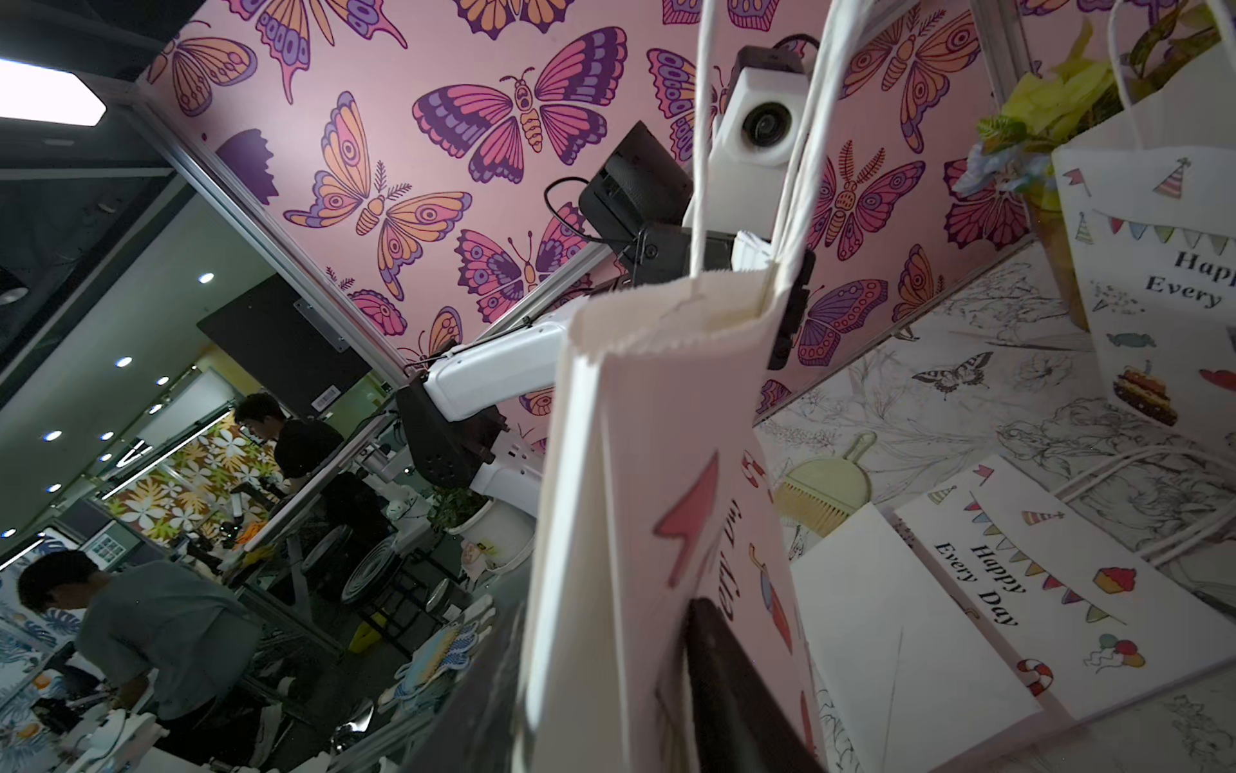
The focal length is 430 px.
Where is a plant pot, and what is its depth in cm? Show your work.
Position in the image: (499, 529)
Edge pixels: (475, 514), (522, 551)
Size in pixels = sqrt((522 - 475)^2 + (551 - 514)^2) = 60 px
Actual size: about 12.9 cm
Distance = focal length * actual size / size in pixels = 430 * 12.9 / 60 = 92.5 cm
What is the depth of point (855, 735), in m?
0.385
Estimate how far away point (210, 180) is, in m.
0.634
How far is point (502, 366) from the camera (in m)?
0.431
